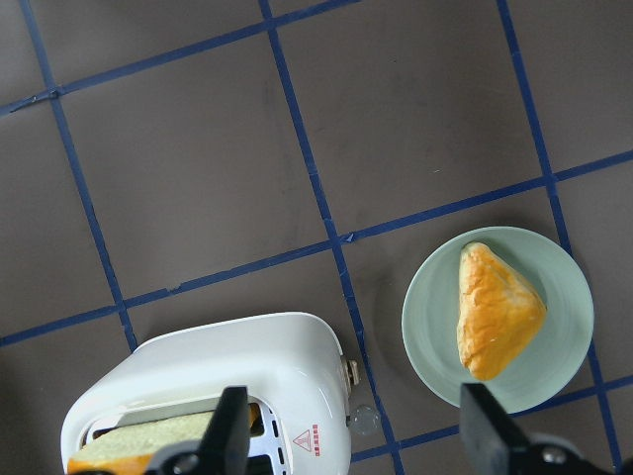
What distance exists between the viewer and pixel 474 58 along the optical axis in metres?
0.478

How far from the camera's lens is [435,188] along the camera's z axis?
490 millimetres

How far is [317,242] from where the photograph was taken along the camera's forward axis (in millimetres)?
497

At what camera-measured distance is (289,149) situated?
1.602ft

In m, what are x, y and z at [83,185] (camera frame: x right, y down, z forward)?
(-0.258, -0.053, 0.493)

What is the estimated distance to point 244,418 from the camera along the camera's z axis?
0.136 metres

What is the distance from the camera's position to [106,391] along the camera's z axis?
1.173 ft

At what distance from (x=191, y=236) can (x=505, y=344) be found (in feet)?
1.140

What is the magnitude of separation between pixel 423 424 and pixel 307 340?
0.671ft

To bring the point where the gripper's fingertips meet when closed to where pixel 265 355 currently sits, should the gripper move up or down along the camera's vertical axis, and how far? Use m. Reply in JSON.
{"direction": "down", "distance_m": 0.036}

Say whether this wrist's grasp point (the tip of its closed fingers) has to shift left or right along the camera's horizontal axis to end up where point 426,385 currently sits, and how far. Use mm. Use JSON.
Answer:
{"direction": "right", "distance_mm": 98}

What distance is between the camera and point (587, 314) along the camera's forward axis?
0.477 meters

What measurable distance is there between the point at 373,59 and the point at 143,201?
0.288m

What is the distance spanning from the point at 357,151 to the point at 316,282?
0.148 metres

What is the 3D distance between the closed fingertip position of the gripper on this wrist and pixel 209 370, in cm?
22.3

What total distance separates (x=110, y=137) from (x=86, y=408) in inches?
10.96

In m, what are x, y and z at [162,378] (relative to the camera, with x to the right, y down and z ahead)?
(-0.124, 0.112, 0.356)

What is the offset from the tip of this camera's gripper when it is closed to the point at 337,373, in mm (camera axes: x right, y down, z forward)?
(3, 63, 245)

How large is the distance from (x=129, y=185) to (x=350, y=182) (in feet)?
0.784

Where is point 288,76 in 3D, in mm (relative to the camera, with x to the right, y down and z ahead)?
(-36, -166, 482)

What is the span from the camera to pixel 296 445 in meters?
0.344

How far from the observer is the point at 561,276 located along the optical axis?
1.579 feet
